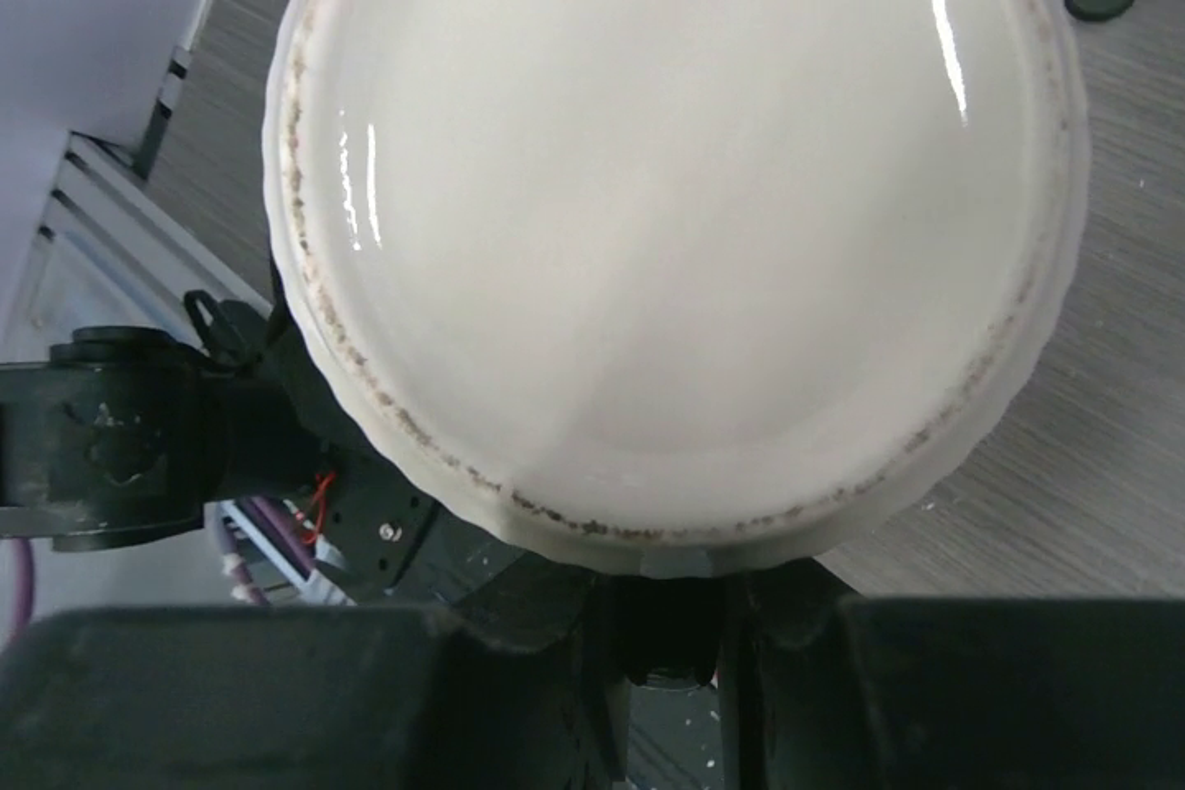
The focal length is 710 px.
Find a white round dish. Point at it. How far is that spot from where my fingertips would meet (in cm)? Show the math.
Where the fingertips would meet: at (675, 490), depth ≈ 14.9 cm
White round dish: at (675, 231), depth ≈ 7.3 cm
Ahead = object depth - fingertip depth = 7.3 - 14.9 = -7.6 cm
Right of the fingertips ≈ 0.2 cm
Down from the fingertips ≈ -3.6 cm
Distance = √(ahead² + right² + down²) = √((-7.6)² + 0.2² + (-3.6)²) = 8.4 cm
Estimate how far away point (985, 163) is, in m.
0.07
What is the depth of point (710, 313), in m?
0.07
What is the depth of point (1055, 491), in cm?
25.2
